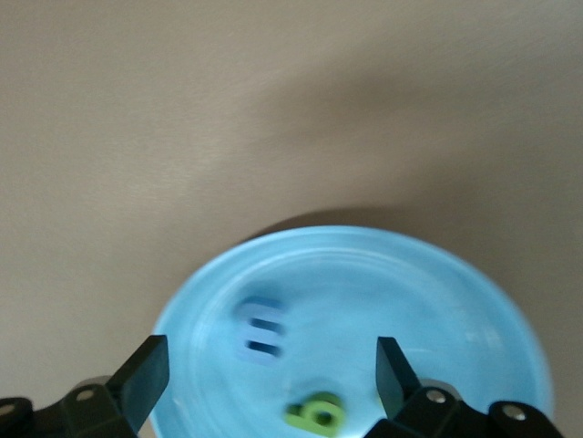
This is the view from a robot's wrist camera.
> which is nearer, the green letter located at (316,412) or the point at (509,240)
the point at (509,240)
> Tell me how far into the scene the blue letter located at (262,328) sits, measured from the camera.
~18.8 centimetres
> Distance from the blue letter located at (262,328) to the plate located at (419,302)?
~8.3 centimetres
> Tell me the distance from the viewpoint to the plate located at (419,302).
~17.9 centimetres
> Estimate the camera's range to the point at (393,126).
~16.3 centimetres
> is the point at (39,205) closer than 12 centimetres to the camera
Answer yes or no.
no
